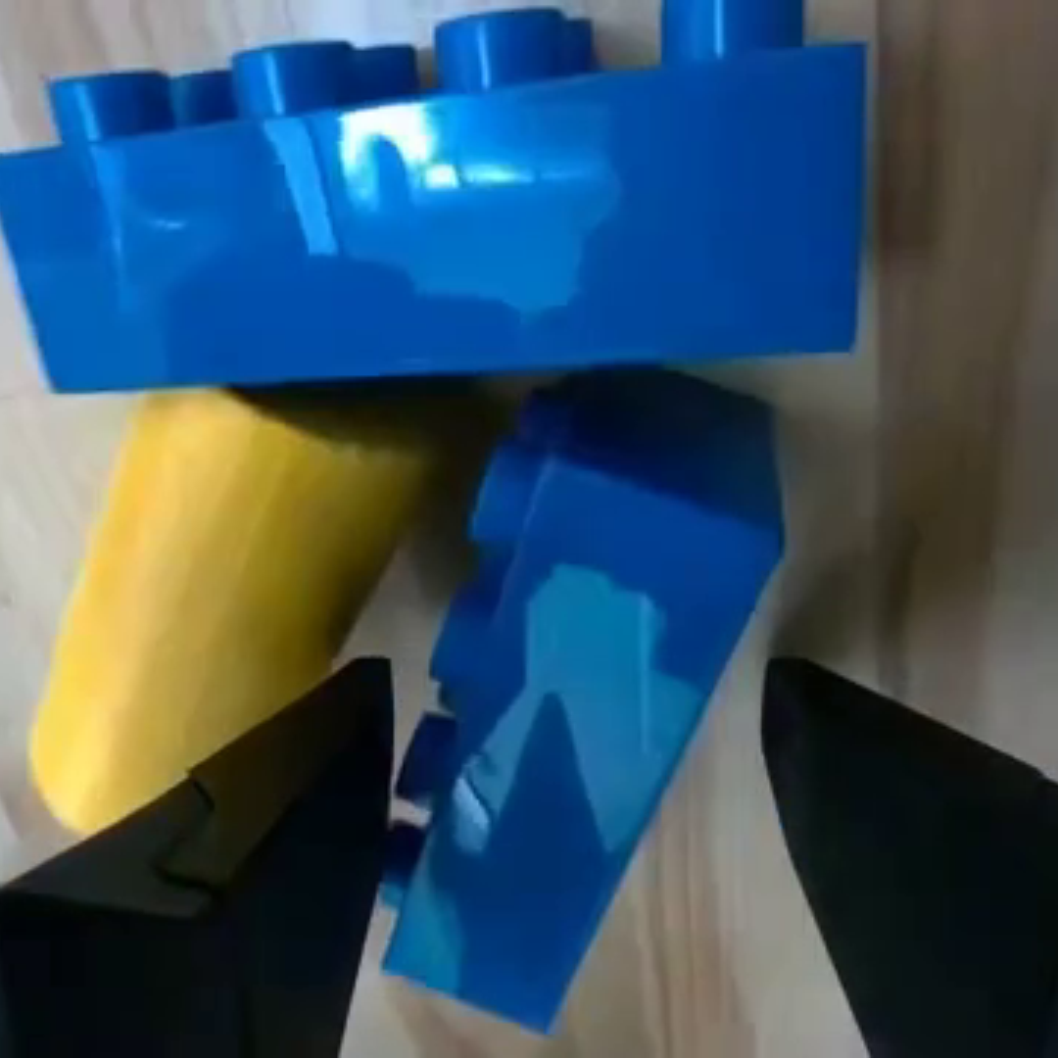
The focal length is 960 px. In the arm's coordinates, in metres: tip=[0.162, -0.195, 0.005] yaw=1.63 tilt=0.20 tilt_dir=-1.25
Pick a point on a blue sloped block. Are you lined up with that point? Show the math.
Blue sloped block: at (592, 733)
Spot straight below the gripper: (569, 705)
Error right in the image ≈ 0.005 m
Error up in the image ≈ 0.013 m (as if seen from straight overhead; perspective puts the point's pixel below the landing spot)
Image right, in the arm's axes = (cos(yaw), sin(yaw)) = (cos(1.63), sin(1.63)) = (-0.059, 0.998)
Image up, in the arm's axes = (-sin(yaw), cos(yaw)) = (-0.998, -0.059)
Move = error right · image right + error up · image up = 0.005 · (-0.059, 0.998) + 0.013 · (-0.998, -0.059) = (-0.013, 0.004) m
Target = tip + move = (0.162, -0.195) + (-0.013, 0.004) = (0.149, -0.191) m
Length of the move = √((-0.013)² + 0.004²) = 0.014 m
Lined up (within 0.02 m)? 0.014 < 0.02, so yes
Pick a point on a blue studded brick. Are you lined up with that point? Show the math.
Blue studded brick: at (448, 204)
Spot straight below the gripper: (569, 705)
Error right in the image ≈ -0.007 m
Error up in the image ≈ 0.056 m
Image right, in the arm's axes = (cos(yaw), sin(yaw)) = (cos(1.63), sin(1.63)) = (-0.059, 0.998)
Image up, in the arm's axes = (-sin(yaw), cos(yaw)) = (-0.998, -0.059)
Move = error right · image right + error up · image up = -0.007 · (-0.059, 0.998) + 0.056 · (-0.998, -0.059) = (-0.055, -0.010) m
Target = tip + move = (0.162, -0.195) + (-0.055, -0.010) = (0.107, -0.205) m
Length of the move = √((-0.055)² + (-0.010)²) = 0.056 m
Lined up (within 0.02 m)? 0.056 ≥ 0.02, so no
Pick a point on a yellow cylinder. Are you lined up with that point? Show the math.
Yellow cylinder: at (210, 589)
Spot straight below the gripper: (569, 705)
Error right in the image ≈ -0.031 m
Error up in the image ≈ 0.024 m
Image right, in the arm's axes = (cos(yaw), sin(yaw)) = (cos(1.63), sin(1.63)) = (-0.059, 0.998)
Image up, in the arm's axes = (-sin(yaw), cos(yaw)) = (-0.998, -0.059)
Move = error right · image right + error up · image up = -0.031 · (-0.059, 0.998) + 0.024 · (-0.998, -0.059) = (-0.022, -0.032) m
Target = tip + move = (0.162, -0.195) + (-0.022, -0.032) = (0.140, -0.227) m
Length of the move = √((-0.022)² + (-0.032)²) = 0.039 m
Lined up (within 0.02 m)? 0.039 ≥ 0.02, so no
